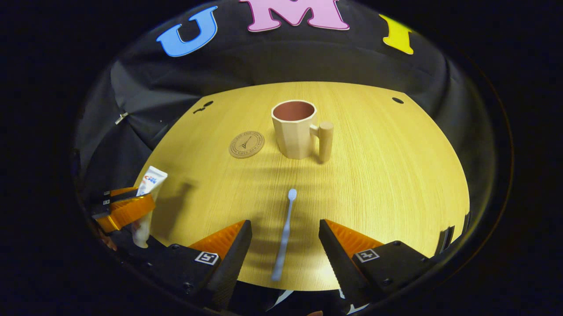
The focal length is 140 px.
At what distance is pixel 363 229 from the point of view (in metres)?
0.17

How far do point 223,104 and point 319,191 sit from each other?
51.8cm

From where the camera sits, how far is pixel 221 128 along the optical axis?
1.283 ft

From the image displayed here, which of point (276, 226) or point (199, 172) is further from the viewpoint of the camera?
point (199, 172)

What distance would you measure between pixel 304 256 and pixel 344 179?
0.16 m

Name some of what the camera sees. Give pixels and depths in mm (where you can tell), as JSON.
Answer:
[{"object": "beige cup", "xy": [295, 129], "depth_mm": 215}, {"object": "tube", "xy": [153, 180]}, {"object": "round cork coaster", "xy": [246, 144], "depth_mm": 329}, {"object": "pale blue toothbrush", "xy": [284, 232], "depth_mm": 196}]

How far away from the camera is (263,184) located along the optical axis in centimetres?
25.8

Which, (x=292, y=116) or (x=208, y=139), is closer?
(x=292, y=116)

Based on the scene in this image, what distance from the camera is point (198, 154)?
0.34m

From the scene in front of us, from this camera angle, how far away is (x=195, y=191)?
271 mm

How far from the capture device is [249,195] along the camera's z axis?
0.814 feet

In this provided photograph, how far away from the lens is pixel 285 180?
0.26 m

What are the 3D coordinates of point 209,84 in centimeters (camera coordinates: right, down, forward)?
(-36.0, -43.7, 53.3)

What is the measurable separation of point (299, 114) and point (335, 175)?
146 millimetres

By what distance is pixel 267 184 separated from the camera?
25.6 centimetres

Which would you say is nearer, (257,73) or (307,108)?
(307,108)

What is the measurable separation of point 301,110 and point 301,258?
0.947 ft

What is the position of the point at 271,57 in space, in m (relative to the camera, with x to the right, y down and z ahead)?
(-0.040, -0.462, 0.403)
